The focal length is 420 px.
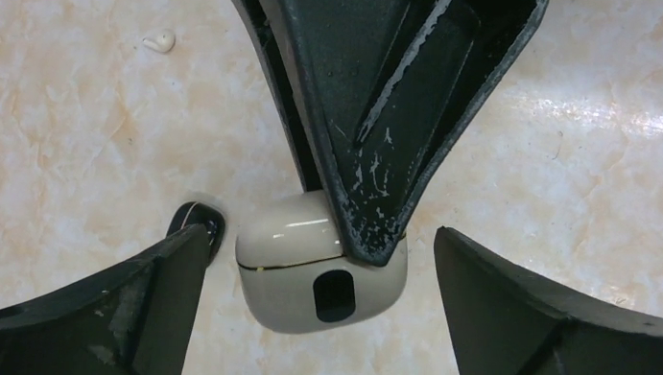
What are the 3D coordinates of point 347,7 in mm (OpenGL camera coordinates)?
(4, 40, -92)

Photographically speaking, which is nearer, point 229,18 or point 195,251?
point 195,251

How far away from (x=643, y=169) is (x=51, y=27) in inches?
20.55

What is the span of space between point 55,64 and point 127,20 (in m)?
0.087

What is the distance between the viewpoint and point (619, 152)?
0.295m

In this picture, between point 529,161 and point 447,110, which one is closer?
point 447,110

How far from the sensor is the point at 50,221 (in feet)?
1.245

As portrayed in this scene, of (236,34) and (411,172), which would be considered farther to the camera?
(236,34)

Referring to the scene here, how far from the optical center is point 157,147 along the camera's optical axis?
363 millimetres

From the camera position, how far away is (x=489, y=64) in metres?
0.101

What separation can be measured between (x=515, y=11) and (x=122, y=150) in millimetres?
359

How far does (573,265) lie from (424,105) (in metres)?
0.253

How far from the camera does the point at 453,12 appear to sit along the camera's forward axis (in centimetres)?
10.0

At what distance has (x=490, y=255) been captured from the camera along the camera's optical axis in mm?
116

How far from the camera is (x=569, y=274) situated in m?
0.296

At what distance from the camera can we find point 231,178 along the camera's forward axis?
34.8cm

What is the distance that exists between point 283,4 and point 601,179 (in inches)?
11.49

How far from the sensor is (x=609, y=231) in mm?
293

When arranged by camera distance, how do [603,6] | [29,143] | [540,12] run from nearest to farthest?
1. [540,12]
2. [603,6]
3. [29,143]

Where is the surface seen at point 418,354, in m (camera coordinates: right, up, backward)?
(0.065, -0.124, -0.311)

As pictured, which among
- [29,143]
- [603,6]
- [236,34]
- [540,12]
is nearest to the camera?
[540,12]

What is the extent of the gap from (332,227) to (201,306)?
0.274 metres

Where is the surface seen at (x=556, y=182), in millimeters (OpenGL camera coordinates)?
(161, 3, -301)
